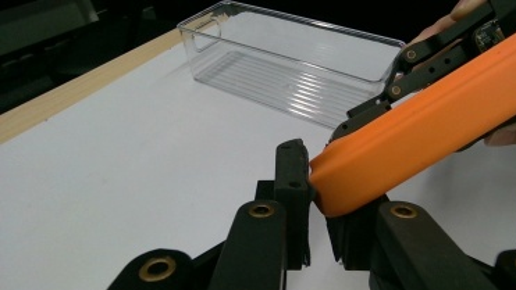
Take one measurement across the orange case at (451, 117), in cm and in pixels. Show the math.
Real size ≈ 1.9 cm
Opposite edges: (432, 85), (467, 143)
Size in pixels = √((467 - 432)² + (143 - 85)²) = 68 px
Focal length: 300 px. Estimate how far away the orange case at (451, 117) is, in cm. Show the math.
Distance = focal length × real size / size in pixels = 300 × 1.9 / 68 = 8.4 cm
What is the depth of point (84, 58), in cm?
80.6
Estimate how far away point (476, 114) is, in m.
0.08
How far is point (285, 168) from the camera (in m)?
0.09
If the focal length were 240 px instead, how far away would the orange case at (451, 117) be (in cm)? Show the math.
Distance = focal length × real size / size in pixels = 240 × 1.9 / 68 = 6.7 cm
